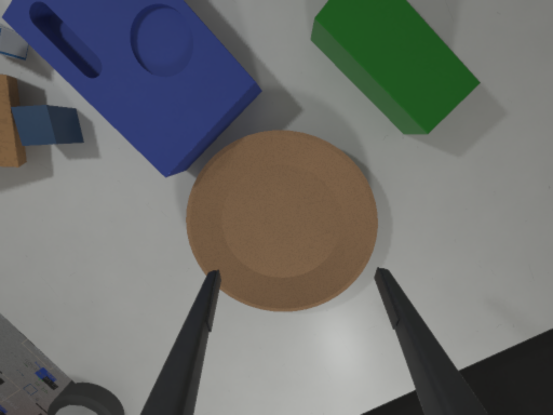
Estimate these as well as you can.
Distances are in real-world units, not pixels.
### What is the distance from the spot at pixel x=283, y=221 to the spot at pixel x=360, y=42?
6.2 in

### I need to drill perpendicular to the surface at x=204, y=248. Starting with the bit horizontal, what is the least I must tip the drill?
59 degrees

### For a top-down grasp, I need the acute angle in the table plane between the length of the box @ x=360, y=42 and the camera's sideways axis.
42 degrees

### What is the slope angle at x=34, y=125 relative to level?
0 degrees

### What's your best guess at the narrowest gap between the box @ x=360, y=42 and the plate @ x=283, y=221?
1.9 in

